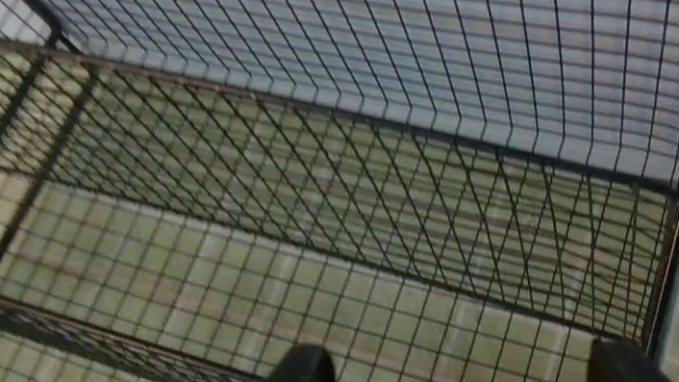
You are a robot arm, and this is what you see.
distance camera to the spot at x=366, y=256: 0.460 m
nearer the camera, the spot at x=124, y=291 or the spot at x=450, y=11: the spot at x=450, y=11
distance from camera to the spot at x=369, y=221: 0.467 m
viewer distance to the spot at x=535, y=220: 0.440 m
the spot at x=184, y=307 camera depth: 0.478 m
